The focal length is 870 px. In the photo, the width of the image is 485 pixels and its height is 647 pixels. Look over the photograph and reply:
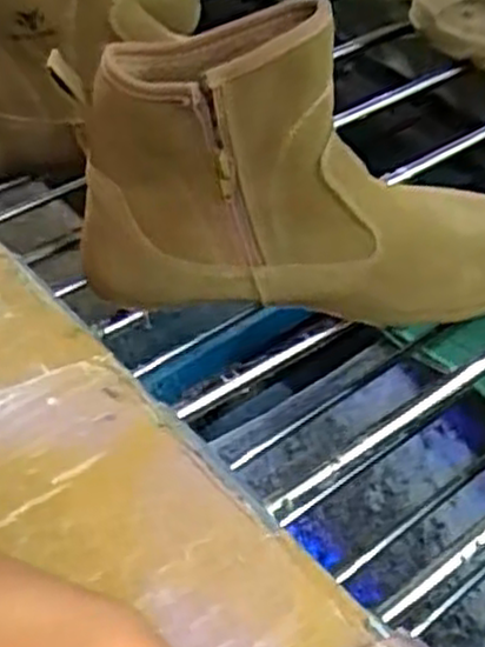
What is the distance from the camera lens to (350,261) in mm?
469

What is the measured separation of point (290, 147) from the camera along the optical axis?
42.9 cm

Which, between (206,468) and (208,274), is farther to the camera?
(208,274)

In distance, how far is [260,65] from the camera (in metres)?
0.399

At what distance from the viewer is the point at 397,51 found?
1134 millimetres

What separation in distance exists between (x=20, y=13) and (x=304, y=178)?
0.190 metres

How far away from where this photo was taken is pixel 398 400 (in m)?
1.024

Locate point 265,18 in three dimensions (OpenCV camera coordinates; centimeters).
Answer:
(1.0, -14.4, 42.7)

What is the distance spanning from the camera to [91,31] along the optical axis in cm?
52.2

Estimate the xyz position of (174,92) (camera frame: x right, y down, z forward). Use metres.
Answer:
(-0.031, -0.103, 0.396)

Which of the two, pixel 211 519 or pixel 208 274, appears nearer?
pixel 211 519

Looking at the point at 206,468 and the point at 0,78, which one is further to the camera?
the point at 0,78

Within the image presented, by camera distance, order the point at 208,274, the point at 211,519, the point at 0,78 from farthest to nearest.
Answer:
the point at 0,78 > the point at 208,274 > the point at 211,519

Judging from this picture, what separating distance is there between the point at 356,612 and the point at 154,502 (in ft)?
0.301

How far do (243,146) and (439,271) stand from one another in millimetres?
128

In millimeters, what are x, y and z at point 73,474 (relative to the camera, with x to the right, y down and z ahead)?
(-73, 65, 365)

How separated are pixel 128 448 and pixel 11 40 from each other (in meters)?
0.262

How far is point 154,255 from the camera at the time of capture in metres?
0.439

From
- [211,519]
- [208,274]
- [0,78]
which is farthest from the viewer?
[0,78]

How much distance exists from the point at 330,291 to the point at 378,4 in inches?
16.32

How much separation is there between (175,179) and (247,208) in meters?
0.039

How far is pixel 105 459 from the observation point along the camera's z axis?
0.373 meters

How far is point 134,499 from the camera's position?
359 mm
